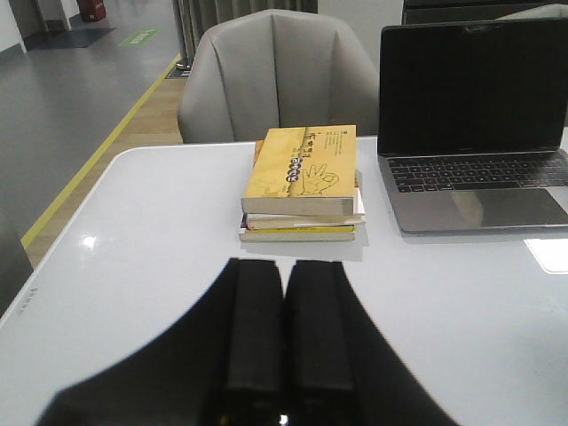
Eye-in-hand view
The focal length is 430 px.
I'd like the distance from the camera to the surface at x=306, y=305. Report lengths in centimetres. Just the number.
9.4
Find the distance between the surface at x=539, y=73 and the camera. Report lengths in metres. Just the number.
0.682
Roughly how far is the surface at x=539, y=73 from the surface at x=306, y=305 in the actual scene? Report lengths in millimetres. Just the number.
736
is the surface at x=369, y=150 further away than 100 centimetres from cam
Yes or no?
no
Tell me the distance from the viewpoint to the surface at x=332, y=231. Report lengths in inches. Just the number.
22.4
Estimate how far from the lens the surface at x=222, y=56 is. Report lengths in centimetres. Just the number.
101.6
